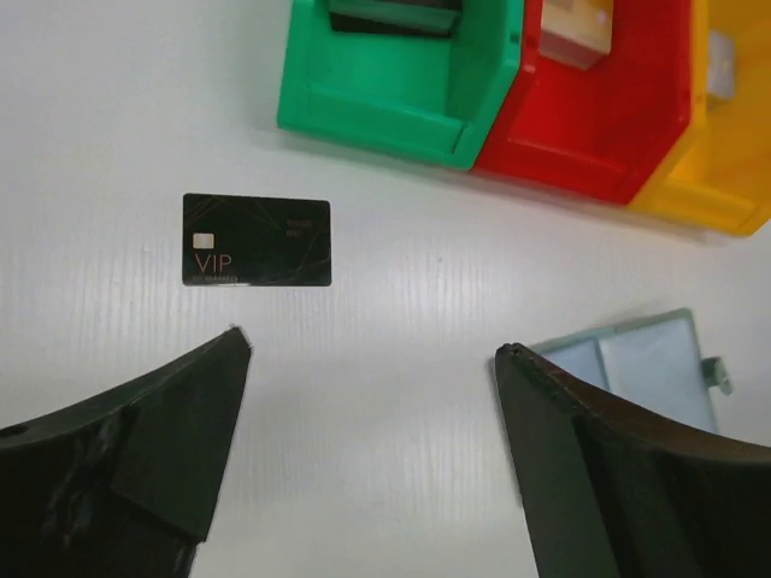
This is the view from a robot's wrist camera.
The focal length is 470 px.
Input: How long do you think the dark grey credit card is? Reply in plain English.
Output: Looks like 3.3 in.
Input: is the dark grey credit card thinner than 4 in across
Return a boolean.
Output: True
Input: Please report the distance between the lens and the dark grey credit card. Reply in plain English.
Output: Roughly 11.0 in from the viewpoint.
